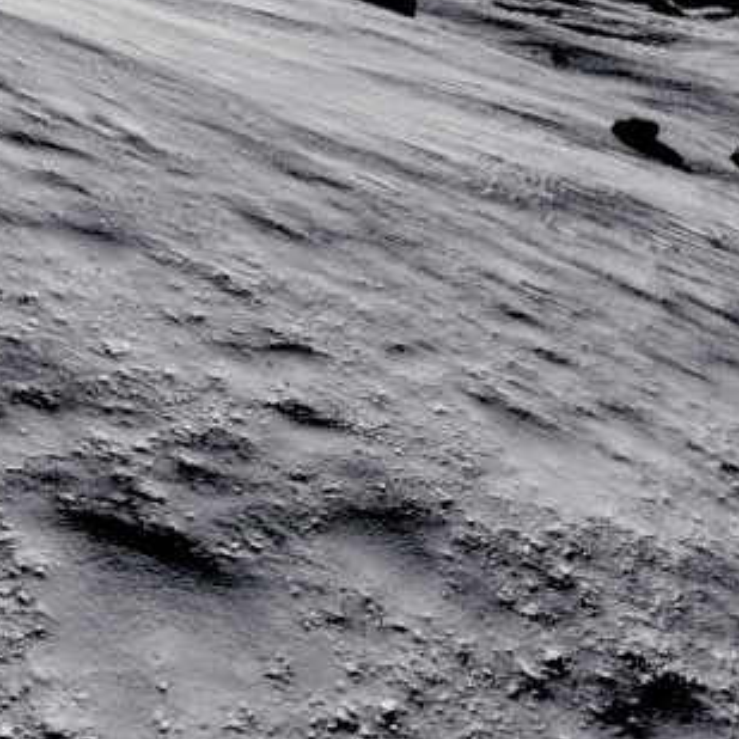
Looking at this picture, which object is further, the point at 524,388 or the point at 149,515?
the point at 524,388

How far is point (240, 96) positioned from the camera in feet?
53.8

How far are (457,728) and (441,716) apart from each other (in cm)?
11

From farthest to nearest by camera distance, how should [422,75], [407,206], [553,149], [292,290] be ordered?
[422,75], [553,149], [407,206], [292,290]

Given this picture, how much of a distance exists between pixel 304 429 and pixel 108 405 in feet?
4.75

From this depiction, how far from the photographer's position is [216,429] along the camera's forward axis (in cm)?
585

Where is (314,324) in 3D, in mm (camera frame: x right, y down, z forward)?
(-513, -489, 7850)

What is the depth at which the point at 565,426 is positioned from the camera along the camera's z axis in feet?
26.1

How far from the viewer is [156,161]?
33.3ft

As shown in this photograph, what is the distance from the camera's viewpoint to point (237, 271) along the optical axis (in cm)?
820

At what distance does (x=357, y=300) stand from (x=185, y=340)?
8.39ft

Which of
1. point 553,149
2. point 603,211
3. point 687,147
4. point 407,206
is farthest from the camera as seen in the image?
point 687,147

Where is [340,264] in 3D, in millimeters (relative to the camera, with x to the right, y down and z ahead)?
(-310, -1340, 9549)

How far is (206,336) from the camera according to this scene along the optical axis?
6886mm

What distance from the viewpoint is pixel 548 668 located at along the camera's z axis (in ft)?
16.6

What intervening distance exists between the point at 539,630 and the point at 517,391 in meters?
3.39

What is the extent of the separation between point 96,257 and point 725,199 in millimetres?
30346

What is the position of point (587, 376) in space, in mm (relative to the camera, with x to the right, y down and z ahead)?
(2736, 69, 9288)

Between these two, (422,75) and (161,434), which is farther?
(422,75)

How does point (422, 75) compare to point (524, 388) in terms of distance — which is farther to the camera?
point (422, 75)

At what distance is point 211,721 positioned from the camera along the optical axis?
397 cm

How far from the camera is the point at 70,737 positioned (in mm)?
3670

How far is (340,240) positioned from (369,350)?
2943 mm
